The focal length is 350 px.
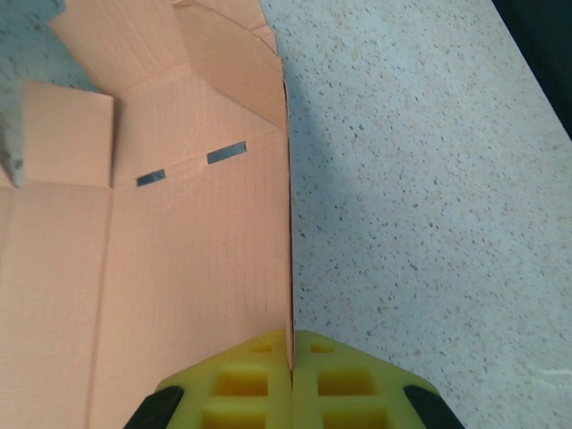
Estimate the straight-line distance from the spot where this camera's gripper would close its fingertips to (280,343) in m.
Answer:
0.01

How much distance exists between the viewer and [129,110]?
170mm

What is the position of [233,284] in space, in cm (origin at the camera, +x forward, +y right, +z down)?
(12.8, -2.0, 2.4)

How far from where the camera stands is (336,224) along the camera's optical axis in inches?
9.13

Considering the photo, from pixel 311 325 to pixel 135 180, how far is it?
12.8 centimetres

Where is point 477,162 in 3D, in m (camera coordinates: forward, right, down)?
(0.308, 0.169, -0.050)

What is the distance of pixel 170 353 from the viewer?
0.13 meters

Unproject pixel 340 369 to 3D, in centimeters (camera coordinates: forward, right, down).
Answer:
(7.1, 1.1, 3.1)

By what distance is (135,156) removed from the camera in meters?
0.17

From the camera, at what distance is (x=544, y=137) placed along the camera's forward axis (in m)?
0.36

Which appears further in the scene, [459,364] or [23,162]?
[459,364]

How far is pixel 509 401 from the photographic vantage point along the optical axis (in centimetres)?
27.2

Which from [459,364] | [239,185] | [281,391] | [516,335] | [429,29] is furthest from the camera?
[429,29]

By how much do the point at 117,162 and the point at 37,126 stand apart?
0.04 metres

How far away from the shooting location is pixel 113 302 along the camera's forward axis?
0.15 metres

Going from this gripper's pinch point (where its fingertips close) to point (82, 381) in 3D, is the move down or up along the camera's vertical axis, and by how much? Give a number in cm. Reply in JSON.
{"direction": "down", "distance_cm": 3.4}

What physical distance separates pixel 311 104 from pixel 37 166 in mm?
164

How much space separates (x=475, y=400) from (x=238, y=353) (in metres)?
0.26

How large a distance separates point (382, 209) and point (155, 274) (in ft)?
0.54

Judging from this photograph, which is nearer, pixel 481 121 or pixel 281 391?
pixel 281 391

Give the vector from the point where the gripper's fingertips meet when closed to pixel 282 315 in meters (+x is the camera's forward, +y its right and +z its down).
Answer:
(0.022, -0.003, -0.002)

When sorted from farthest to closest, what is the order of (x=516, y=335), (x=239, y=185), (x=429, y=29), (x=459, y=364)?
(x=429, y=29) > (x=516, y=335) > (x=459, y=364) > (x=239, y=185)

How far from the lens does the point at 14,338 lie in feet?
0.47

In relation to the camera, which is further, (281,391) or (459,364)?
(459,364)

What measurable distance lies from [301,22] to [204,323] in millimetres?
221

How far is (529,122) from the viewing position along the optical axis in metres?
0.36

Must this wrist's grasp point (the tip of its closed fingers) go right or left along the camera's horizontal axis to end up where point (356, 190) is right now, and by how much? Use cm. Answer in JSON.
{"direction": "right", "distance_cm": 4.7}
